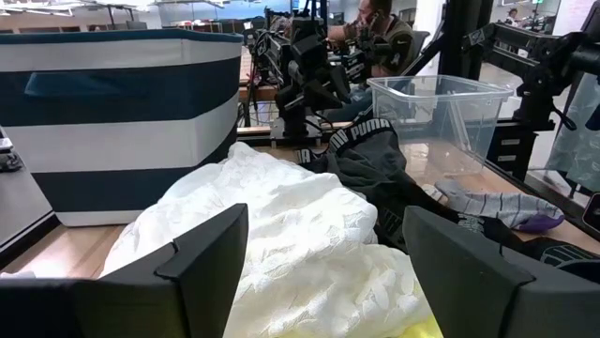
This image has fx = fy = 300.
The sock at pixel (523, 211) lies to the gripper's right.
